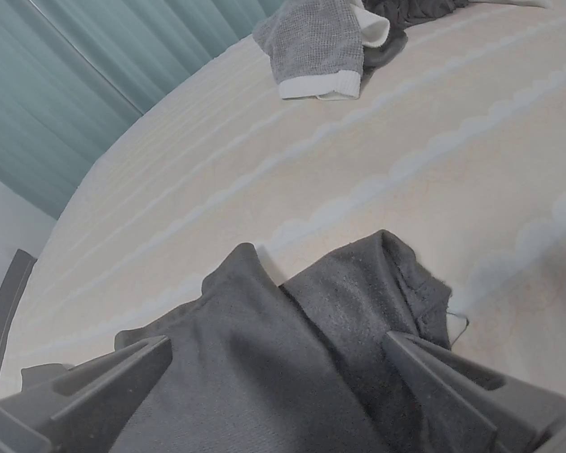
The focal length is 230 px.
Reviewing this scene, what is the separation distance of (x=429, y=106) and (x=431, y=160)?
0.057 metres

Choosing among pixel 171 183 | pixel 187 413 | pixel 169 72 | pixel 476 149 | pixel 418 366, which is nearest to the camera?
pixel 418 366

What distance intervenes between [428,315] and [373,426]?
0.151 ft

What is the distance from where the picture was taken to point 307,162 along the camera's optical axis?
17.4 centimetres

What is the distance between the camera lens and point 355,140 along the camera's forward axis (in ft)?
0.532

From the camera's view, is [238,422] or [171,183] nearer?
[238,422]

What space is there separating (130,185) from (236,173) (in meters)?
0.302

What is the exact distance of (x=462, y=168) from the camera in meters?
0.110

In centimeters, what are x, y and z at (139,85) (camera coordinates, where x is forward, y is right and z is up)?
(116.2, -88.6, 88.4)

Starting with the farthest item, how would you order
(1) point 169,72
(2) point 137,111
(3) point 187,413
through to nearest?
(2) point 137,111, (1) point 169,72, (3) point 187,413

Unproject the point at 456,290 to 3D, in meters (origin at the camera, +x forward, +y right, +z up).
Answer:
(0.085, 0.074, -0.028)

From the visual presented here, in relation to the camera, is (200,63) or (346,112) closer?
(346,112)

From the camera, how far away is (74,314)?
0.247m

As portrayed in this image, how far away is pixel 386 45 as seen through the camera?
195mm

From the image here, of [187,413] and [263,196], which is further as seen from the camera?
[263,196]

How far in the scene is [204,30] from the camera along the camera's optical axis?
101.9 centimetres

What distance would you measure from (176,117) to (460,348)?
0.629 meters

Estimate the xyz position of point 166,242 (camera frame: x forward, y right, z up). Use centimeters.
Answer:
(21.2, -11.3, -1.6)

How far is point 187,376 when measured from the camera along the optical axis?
10.3 centimetres

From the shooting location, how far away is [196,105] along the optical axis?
0.460m

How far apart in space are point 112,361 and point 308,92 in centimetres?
25.7

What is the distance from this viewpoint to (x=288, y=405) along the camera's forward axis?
76 millimetres

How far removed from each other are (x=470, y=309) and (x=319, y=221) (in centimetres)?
9.1
